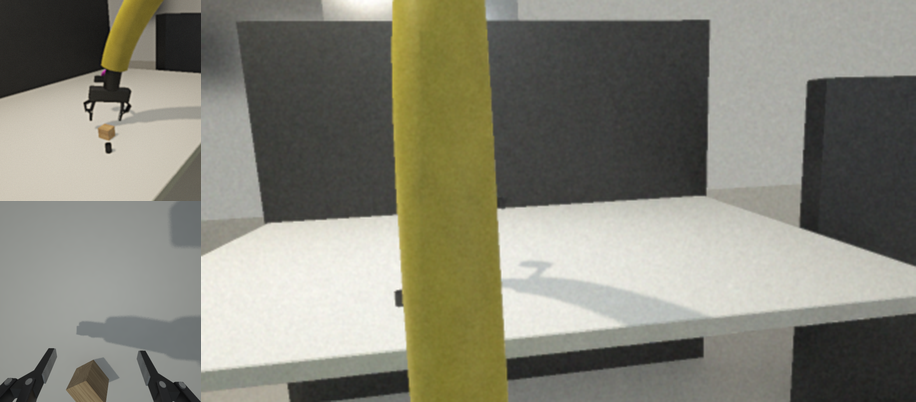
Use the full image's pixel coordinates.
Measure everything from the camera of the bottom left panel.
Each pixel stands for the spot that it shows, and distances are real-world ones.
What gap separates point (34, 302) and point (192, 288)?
18.5 cm

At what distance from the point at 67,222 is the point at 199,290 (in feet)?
0.493

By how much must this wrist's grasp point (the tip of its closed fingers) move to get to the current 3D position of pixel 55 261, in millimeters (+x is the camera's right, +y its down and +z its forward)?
(-50, -102, 12)

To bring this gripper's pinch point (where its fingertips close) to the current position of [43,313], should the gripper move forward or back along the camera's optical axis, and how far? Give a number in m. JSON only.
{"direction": "forward", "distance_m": 0.033}

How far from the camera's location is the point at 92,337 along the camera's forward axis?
0.470 ft

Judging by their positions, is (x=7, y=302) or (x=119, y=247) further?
(x=7, y=302)

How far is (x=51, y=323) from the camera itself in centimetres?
15.1

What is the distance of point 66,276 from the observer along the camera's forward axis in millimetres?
130

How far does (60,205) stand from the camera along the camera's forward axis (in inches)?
4.45

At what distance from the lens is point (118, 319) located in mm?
130

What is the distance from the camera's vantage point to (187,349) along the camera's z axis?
0.401 ft

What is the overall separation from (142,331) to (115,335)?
0.032 meters

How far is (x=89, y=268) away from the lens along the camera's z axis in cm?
12.3

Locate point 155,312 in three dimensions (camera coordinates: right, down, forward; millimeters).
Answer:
(61, 12, 119)

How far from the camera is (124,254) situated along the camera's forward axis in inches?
4.41

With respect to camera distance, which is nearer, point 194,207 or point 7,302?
point 194,207

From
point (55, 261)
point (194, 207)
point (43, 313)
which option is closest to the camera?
point (194, 207)

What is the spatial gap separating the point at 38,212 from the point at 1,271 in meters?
0.091

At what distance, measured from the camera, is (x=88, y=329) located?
0.141 m

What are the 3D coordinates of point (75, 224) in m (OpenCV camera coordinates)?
(-0.026, -0.081, 0.114)

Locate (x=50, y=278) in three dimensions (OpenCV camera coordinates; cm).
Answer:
(-6.2, -2.9, 13.5)

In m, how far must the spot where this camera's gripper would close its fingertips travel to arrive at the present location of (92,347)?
0.032

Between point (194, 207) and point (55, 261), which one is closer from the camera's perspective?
point (194, 207)

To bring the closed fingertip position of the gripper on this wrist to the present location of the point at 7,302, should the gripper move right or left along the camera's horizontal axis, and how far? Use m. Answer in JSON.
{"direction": "left", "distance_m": 0.131}

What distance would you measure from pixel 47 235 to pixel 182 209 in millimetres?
134

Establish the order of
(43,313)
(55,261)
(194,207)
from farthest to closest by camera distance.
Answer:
1. (43,313)
2. (55,261)
3. (194,207)

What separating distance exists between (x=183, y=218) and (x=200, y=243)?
0.027 m
